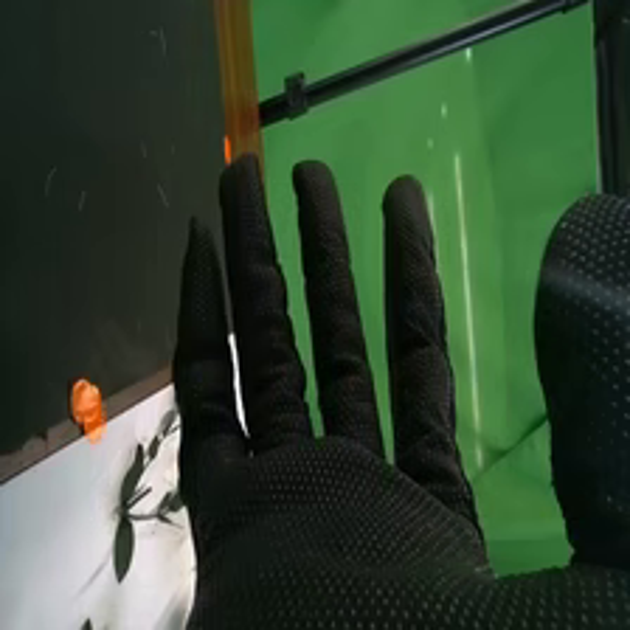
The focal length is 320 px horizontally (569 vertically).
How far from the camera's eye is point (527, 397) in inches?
48.69

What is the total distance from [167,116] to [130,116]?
4.4 centimetres

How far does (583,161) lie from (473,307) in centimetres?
54.0

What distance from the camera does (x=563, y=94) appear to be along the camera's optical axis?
119.5 centimetres

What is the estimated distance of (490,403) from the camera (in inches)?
49.54

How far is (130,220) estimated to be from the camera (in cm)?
21.6

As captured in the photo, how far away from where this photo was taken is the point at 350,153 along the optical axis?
119.2 cm

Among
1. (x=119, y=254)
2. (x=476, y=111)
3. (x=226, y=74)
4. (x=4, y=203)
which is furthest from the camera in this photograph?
(x=476, y=111)

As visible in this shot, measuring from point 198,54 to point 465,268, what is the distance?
114.9 cm

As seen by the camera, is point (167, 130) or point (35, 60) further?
point (167, 130)

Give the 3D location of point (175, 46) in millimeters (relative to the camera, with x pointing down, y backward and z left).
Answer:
(-138, -290, 131)

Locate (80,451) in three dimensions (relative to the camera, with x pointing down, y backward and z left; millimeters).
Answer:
(41, -166, 126)

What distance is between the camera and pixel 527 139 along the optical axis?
119.2cm

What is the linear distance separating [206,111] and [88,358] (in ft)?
0.68

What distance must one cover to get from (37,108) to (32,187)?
0.97 inches

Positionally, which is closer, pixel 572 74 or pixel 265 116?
pixel 265 116

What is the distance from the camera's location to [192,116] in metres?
0.31

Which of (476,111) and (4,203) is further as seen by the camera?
(476,111)

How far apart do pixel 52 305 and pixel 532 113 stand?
145.6cm

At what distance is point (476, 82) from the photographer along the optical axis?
1.15 meters

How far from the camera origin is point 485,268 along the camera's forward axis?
1234 millimetres

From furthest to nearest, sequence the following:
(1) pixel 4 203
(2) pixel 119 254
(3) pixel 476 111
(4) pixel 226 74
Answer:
(3) pixel 476 111 > (4) pixel 226 74 > (2) pixel 119 254 > (1) pixel 4 203

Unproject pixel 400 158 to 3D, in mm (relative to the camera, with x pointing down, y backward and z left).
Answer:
(-322, -1180, -308)
